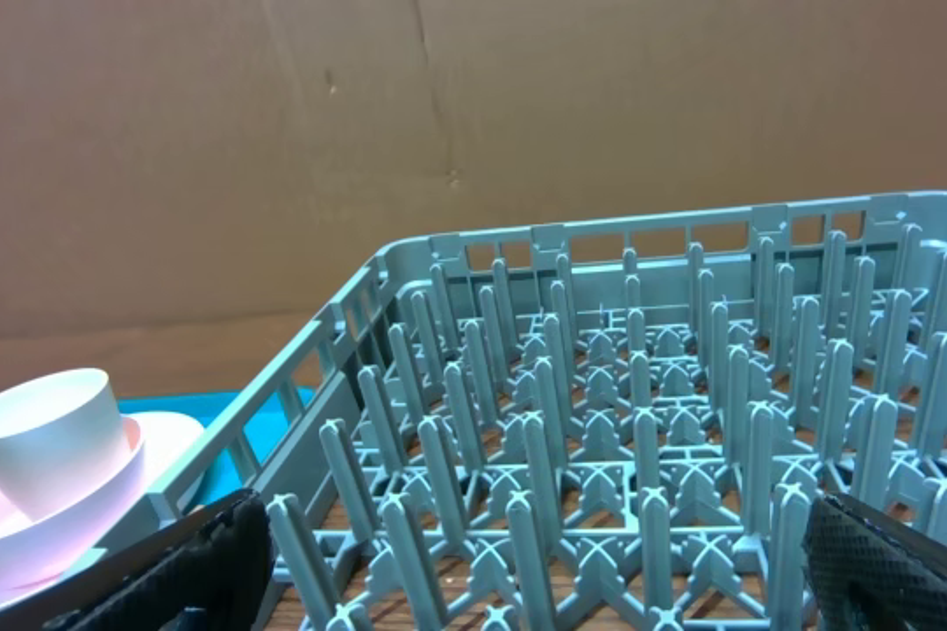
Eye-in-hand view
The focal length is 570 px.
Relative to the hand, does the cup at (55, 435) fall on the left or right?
Left for the cup at (55, 435).
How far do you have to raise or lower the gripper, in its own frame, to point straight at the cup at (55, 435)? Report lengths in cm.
It's 11.4 centimetres down in the gripper's frame.
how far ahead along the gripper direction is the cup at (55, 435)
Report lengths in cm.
It's 17.3 centimetres.
